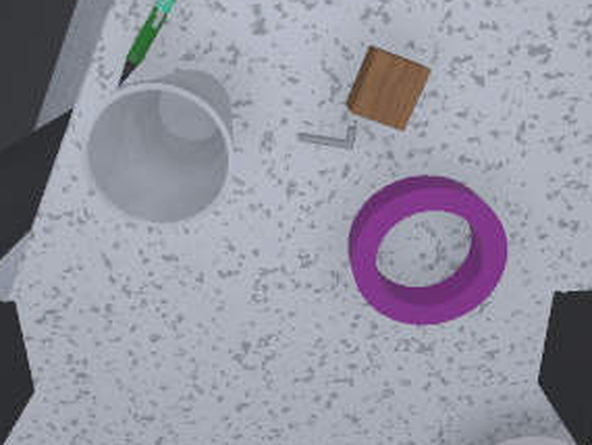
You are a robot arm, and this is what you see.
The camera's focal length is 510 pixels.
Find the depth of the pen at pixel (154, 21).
30.4 centimeters.
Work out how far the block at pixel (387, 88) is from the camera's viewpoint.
31.3 centimeters.
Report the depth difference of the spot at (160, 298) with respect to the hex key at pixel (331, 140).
5.7 centimeters.
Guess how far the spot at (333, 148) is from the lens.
35.6 centimeters.
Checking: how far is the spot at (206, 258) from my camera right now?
39.1 centimeters.
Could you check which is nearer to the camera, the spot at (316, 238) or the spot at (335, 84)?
The spot at (335, 84).
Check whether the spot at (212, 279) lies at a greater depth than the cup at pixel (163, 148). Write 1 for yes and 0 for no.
1
